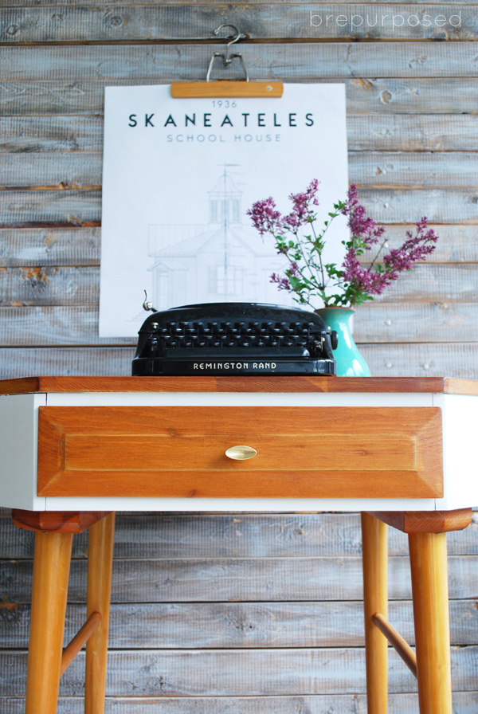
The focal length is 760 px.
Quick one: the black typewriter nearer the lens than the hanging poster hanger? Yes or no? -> yes
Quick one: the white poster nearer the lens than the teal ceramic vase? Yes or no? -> no
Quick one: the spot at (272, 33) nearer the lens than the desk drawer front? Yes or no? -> no
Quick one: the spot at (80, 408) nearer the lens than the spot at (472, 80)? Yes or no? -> yes
